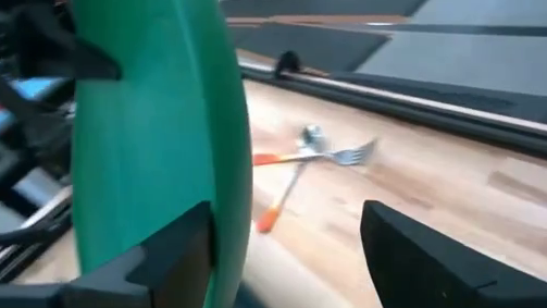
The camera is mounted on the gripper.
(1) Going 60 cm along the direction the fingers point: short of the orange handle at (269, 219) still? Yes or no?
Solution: No.
